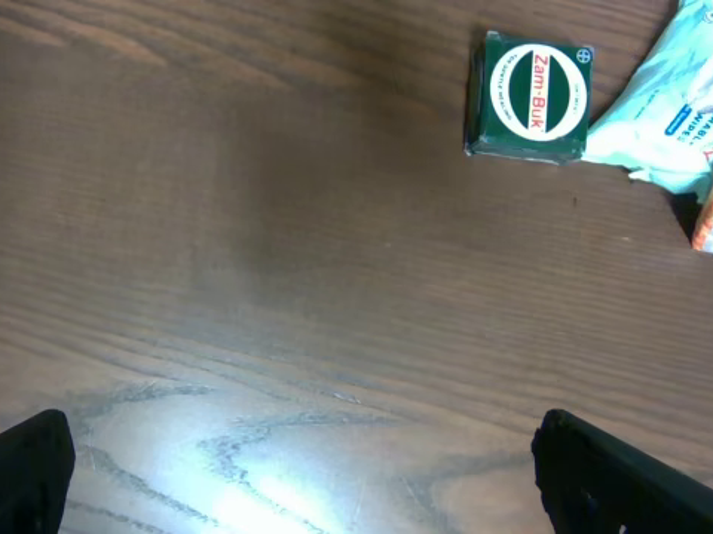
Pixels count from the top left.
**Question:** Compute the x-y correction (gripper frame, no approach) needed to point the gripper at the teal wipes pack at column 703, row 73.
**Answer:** right: 8.7 inches, up: 2.1 inches

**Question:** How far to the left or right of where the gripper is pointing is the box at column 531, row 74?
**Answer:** right: 5.0 inches

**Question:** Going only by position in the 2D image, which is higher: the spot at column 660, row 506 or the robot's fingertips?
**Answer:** the robot's fingertips

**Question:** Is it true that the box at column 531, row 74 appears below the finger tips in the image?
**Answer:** no

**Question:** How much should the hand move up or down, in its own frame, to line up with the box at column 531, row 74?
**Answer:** up: 2.0 inches

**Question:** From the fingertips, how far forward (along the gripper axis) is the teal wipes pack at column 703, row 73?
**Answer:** 8.4 inches

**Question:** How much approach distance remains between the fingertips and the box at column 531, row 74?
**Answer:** 8.3 inches

